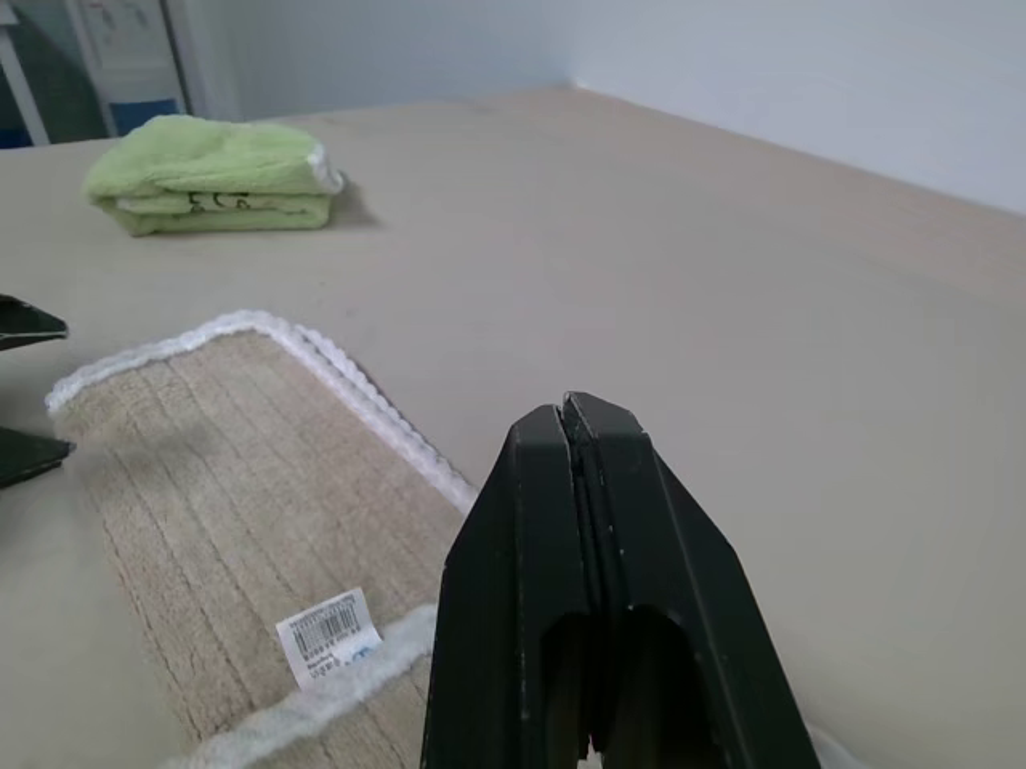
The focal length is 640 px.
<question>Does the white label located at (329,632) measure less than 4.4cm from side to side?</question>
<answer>Yes.</answer>
